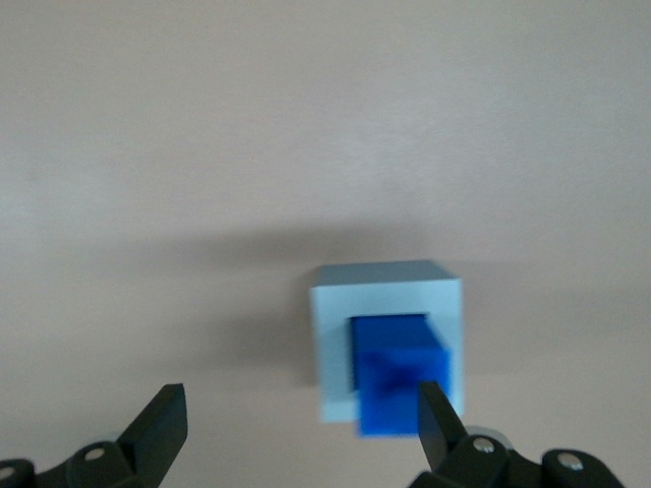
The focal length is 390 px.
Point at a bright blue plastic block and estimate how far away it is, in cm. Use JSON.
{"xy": [399, 353], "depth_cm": 18.8}
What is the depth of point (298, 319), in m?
0.33
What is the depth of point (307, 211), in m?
0.32
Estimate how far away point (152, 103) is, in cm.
31.2
